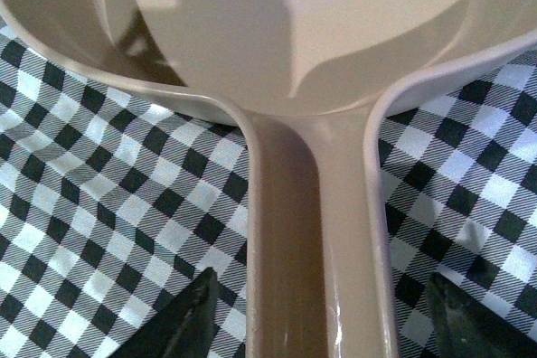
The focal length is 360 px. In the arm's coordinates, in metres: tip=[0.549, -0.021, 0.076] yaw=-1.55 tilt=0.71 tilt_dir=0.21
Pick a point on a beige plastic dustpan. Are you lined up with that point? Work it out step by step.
Beige plastic dustpan: at (304, 65)
Where the gripper would land, going straight down: (321, 282)
Offset right in the image ~ -0.010 m
Offset up in the image ~ 0.090 m
Image right, in the arm's axes = (cos(yaw), sin(yaw)) = (cos(-1.55), sin(-1.55)) = (0.021, -1.000)
Image up, in the arm's axes = (-sin(yaw), cos(yaw)) = (1.000, 0.021)
Move = offset right * image right + offset up * image up = -0.010 * (0.021, -1.000) + 0.090 * (1.000, 0.021) = (0.090, 0.012) m
Target = tip + move = (0.549, -0.021) + (0.090, 0.012) = (0.639, -0.009) m
Length of the move = sqrt(0.090**2 + 0.012**2) = 0.091 m
Lined up (within 0.02 m)? 0.091 >= 0.02, so no
